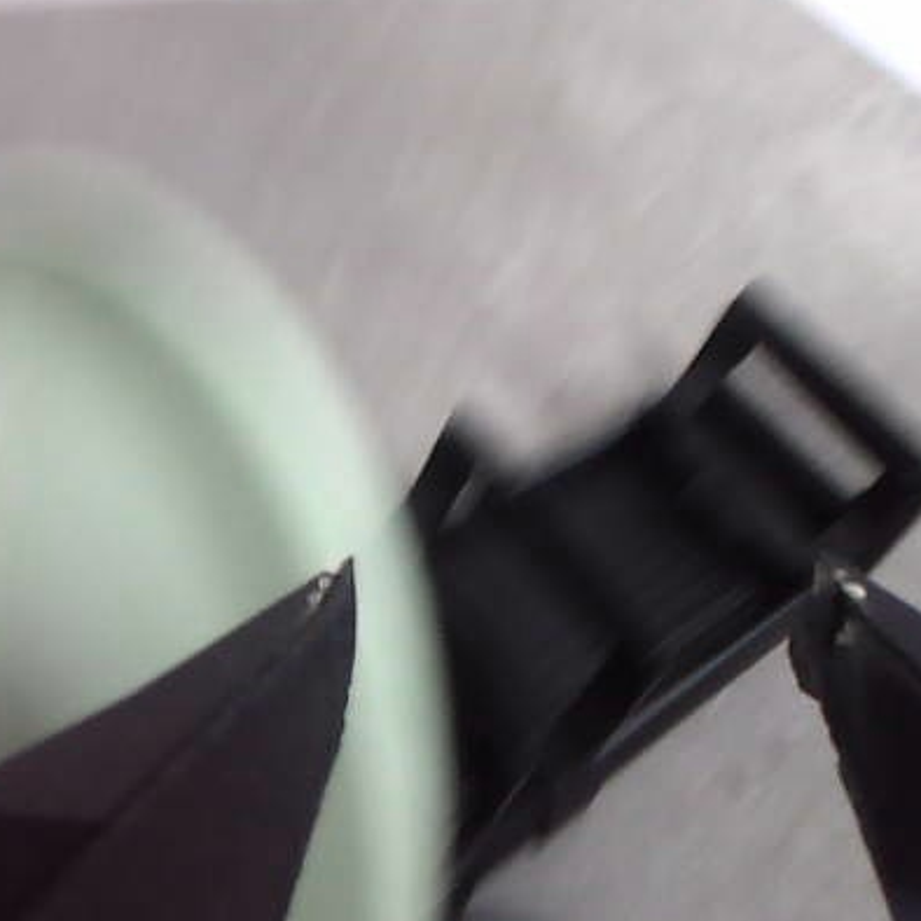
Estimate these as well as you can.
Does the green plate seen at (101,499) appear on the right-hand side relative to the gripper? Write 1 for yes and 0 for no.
0
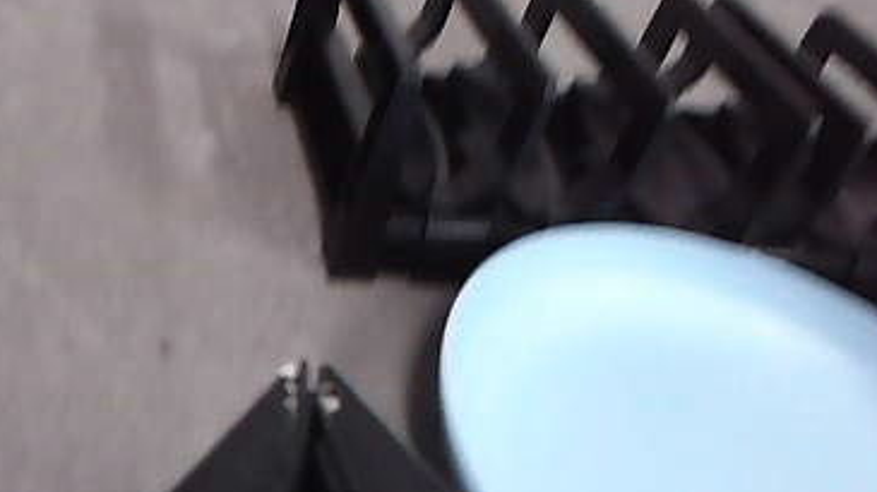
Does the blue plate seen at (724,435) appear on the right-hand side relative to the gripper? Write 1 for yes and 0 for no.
1
